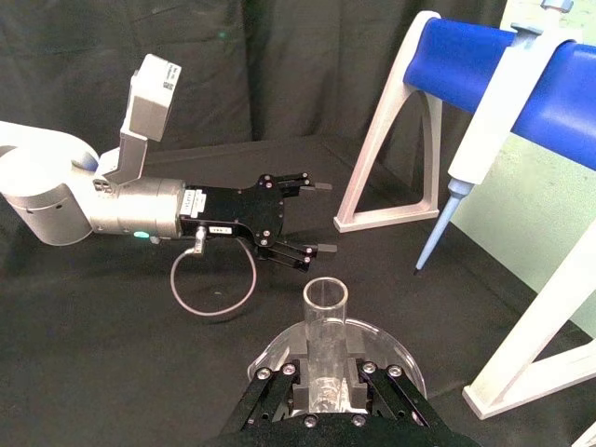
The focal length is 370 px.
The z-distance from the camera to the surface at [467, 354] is 0.37 m.
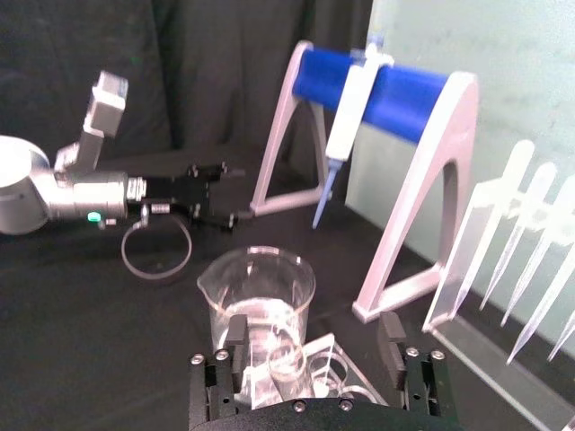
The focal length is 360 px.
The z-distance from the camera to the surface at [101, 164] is 0.77 m.
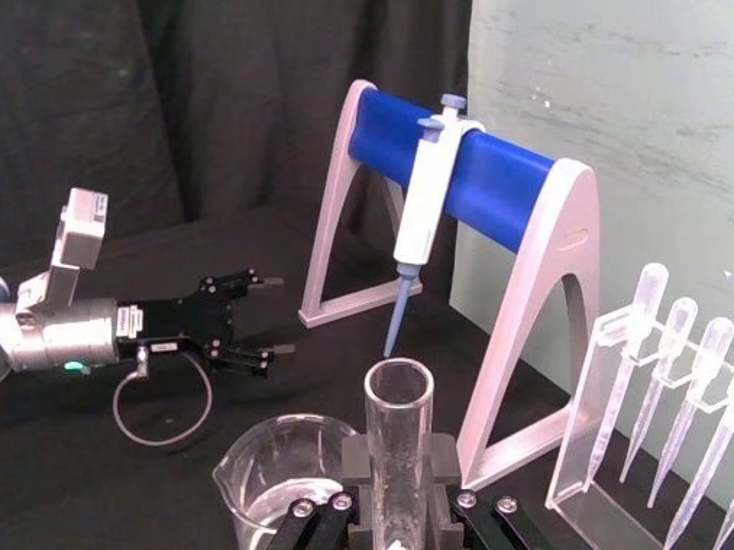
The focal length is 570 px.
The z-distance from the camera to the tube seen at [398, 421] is 0.13 m.
